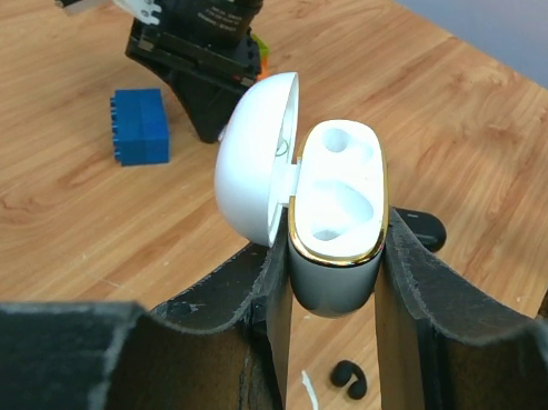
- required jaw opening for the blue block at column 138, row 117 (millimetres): 44
